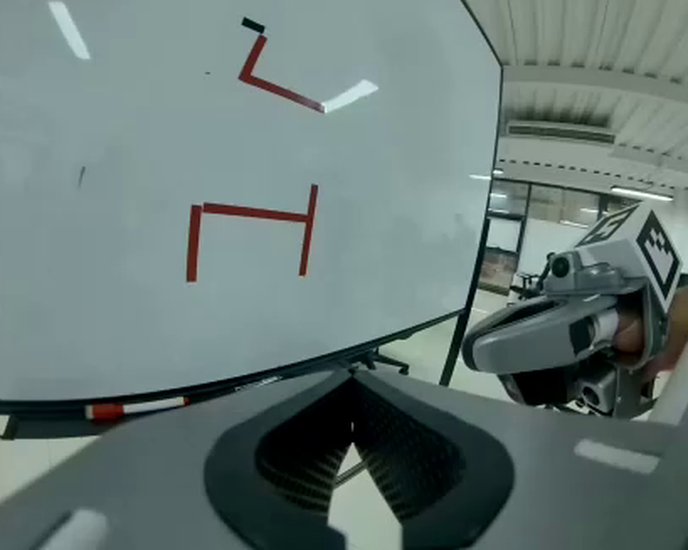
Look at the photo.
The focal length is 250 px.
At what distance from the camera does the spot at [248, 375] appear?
33.0 cm
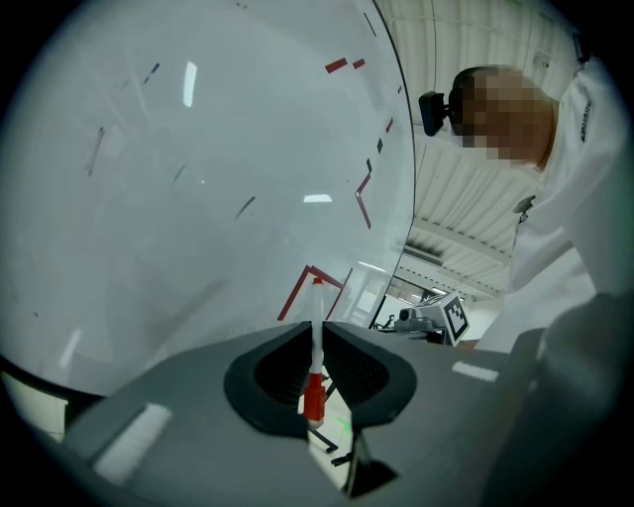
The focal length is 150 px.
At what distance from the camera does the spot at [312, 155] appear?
14.3 cm
